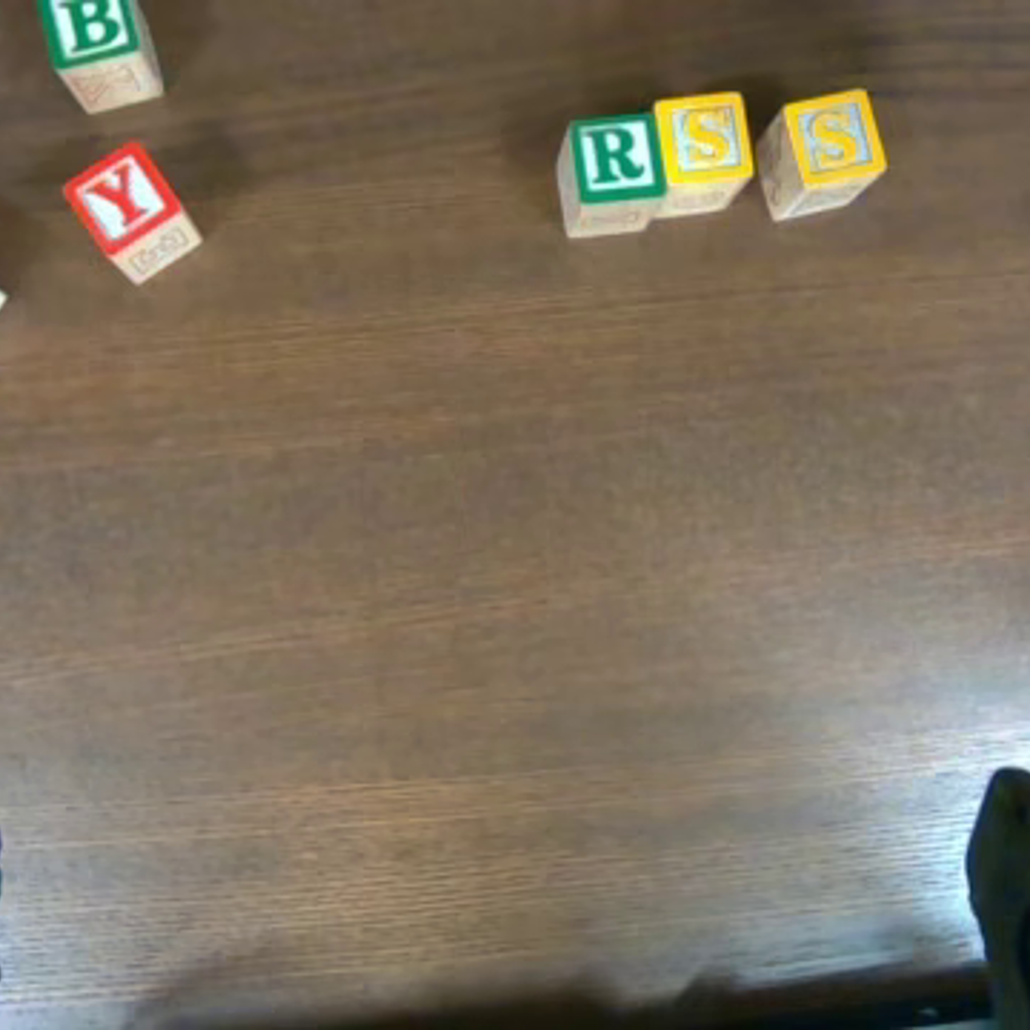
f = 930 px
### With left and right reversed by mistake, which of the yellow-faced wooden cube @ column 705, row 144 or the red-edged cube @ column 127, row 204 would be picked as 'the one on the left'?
The yellow-faced wooden cube

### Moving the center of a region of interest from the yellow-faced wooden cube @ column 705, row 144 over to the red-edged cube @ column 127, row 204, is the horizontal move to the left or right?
Left

